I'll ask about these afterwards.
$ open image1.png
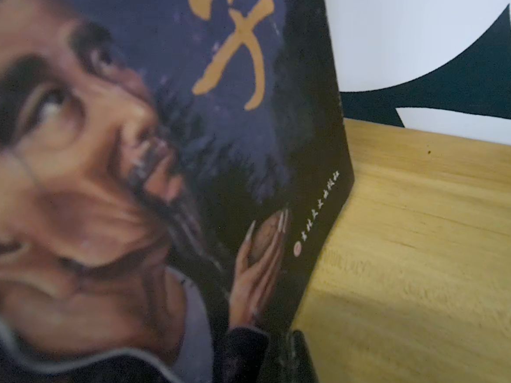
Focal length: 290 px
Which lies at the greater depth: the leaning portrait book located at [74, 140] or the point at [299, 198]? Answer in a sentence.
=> The point at [299, 198] is deeper.
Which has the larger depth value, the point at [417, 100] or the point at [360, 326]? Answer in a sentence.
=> My answer is the point at [417, 100].
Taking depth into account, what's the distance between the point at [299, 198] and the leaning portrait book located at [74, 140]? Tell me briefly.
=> Around 73 mm, point to point.
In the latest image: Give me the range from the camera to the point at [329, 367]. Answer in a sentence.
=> The camera is 99 mm from the point at [329, 367].
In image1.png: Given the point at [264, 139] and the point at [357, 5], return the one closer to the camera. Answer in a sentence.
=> That's the point at [264, 139].
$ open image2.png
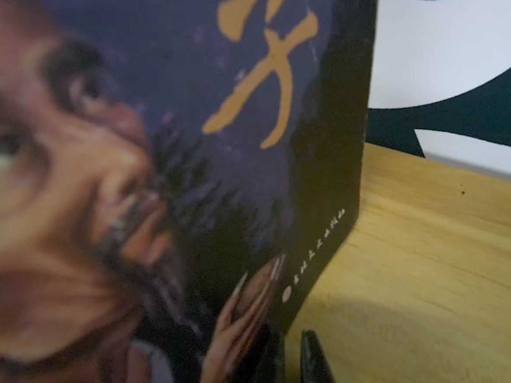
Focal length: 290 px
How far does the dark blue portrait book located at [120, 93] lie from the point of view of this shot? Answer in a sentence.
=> I'd say 45 mm.
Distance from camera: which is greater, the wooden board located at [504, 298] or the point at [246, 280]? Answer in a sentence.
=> My answer is the wooden board located at [504, 298].
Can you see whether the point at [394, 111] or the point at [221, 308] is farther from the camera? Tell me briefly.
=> The point at [394, 111].
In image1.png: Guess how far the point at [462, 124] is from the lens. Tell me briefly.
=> Close to 234 mm.
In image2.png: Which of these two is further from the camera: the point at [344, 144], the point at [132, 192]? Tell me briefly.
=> The point at [344, 144], by depth.
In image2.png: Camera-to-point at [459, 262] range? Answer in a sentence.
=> I'd estimate 113 mm.
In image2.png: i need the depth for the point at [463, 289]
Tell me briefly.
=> Maybe 106 mm.
